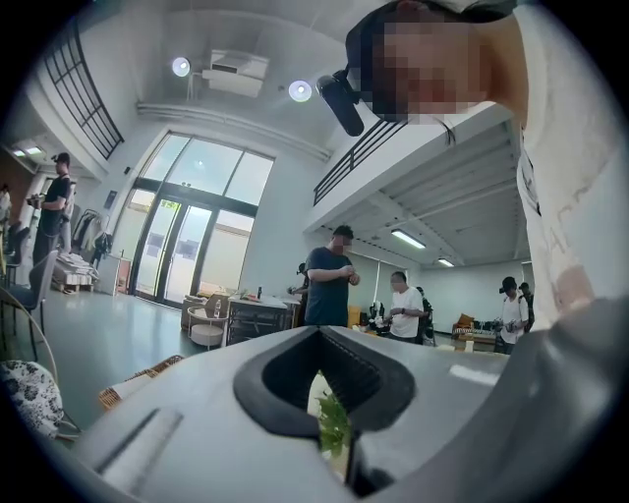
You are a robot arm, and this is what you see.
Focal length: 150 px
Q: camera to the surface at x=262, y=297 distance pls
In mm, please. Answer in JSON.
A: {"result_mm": 2208}
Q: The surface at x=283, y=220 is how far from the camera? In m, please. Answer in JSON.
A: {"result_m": 3.330}
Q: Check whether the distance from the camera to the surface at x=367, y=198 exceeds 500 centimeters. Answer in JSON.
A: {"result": false}
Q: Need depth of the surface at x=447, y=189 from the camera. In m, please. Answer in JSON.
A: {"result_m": 1.532}
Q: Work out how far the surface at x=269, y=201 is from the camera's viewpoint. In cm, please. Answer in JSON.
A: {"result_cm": 325.0}
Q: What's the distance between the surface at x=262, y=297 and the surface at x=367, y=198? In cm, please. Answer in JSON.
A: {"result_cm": 214.6}
